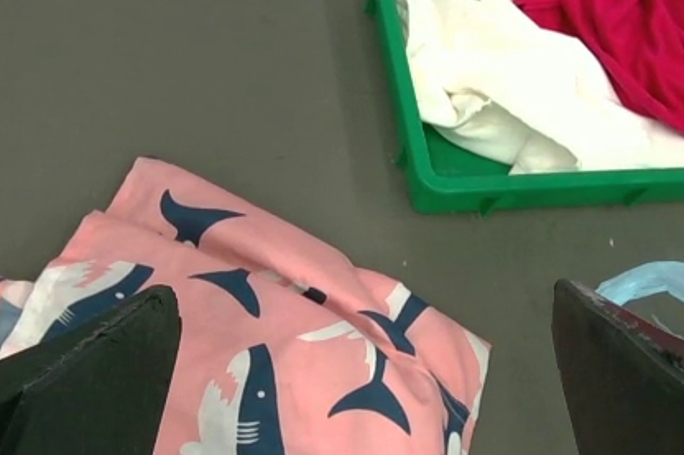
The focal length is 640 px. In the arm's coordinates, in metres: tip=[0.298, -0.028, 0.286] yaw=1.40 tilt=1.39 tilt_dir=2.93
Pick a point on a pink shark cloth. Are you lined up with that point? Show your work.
Pink shark cloth: pixel (326, 395)
Spot straight below the gripper: (286, 449)
Error right in the image: about 0.020 m
Error up in the image: about 0.030 m
Image right, in the arm's axes = (cos(yaw), sin(yaw)) = (cos(1.40), sin(1.40)) = (0.170, 0.985)
Image up, in the arm's axes = (-sin(yaw), cos(yaw)) = (-0.985, 0.170)
Move = error right * image right + error up * image up = 0.020 * (0.170, 0.985) + 0.030 * (-0.985, 0.170) = (-0.026, 0.025) m
Goal = tip + move = (0.298, -0.028) + (-0.026, 0.025) = (0.272, -0.003) m
Distance to move = sqrt((-0.026)^2 + 0.025^2) = 0.036 m
Lined up (within 0.02 m)? 0.036 >= 0.02, so no
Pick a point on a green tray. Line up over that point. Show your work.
Green tray: pixel (451, 181)
Spot straight below the gripper: (286, 449)
Error right in the image: about 0.096 m
Error up in the image: about 0.169 m
Image right, in the arm's axes = (cos(yaw), sin(yaw)) = (cos(1.40), sin(1.40)) = (0.170, 0.985)
Image up, in the arm's axes = (-sin(yaw), cos(yaw)) = (-0.985, 0.170)
Move = error right * image right + error up * image up = 0.096 * (0.170, 0.985) + 0.169 * (-0.985, 0.170) = (-0.150, 0.123) m
Goal = tip + move = (0.298, -0.028) + (-0.150, 0.123) = (0.148, 0.095) m
Distance to move = sqrt((-0.150)^2 + 0.123^2) = 0.194 m
Lined up already (within 0.02 m)? 0.194 >= 0.02, so no
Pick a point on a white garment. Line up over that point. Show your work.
White garment: pixel (512, 91)
Spot straight below the gripper: (286, 449)
Error right in the image: about 0.157 m
Error up in the image: about 0.271 m
Image right, in the arm's axes = (cos(yaw), sin(yaw)) = (cos(1.40), sin(1.40)) = (0.170, 0.985)
Image up, in the arm's axes = (-sin(yaw), cos(yaw)) = (-0.985, 0.170)
Move = error right * image right + error up * image up = 0.157 * (0.170, 0.985) + 0.271 * (-0.985, 0.170) = (-0.240, 0.201) m
Goal = tip + move = (0.298, -0.028) + (-0.240, 0.201) = (0.058, 0.173) m
Distance to move = sqrt((-0.240)^2 + 0.201^2) = 0.313 m
Lined up already (within 0.02 m)? 0.313 >= 0.02, so no
